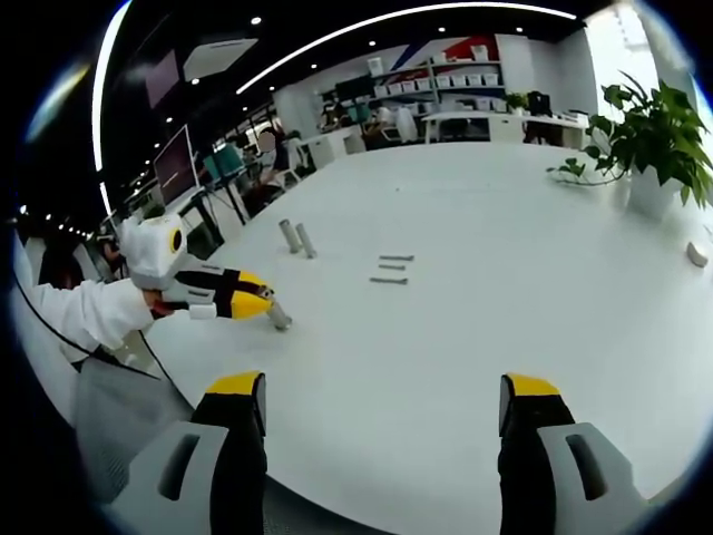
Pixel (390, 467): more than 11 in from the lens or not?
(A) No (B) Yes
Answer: (A)
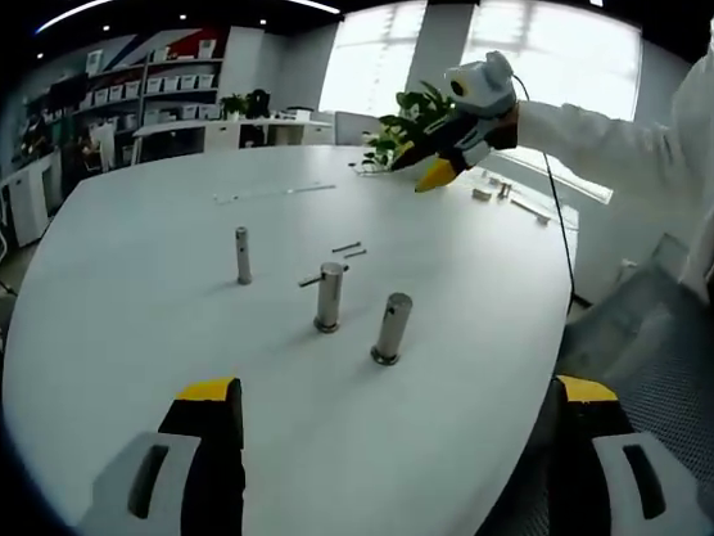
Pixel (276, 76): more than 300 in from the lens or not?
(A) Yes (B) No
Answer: (B)
